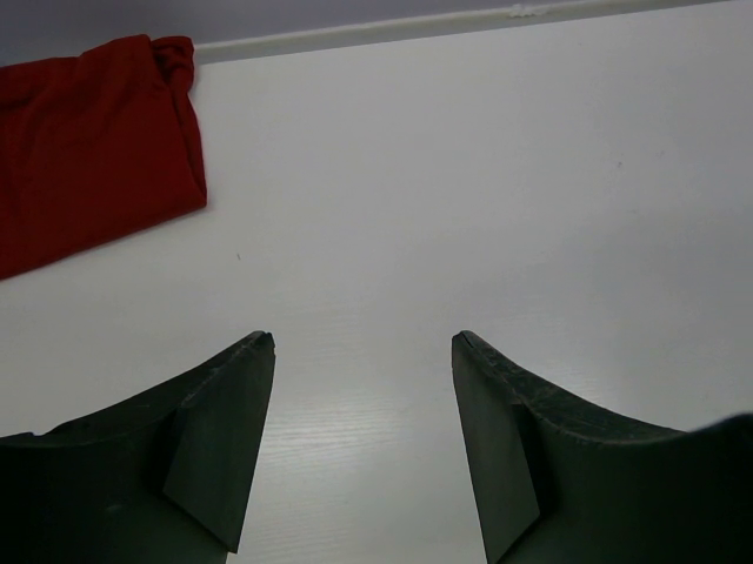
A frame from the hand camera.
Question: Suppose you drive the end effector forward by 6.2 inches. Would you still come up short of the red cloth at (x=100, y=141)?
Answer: Yep

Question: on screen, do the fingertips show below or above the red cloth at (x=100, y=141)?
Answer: Below

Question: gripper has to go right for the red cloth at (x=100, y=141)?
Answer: Nope

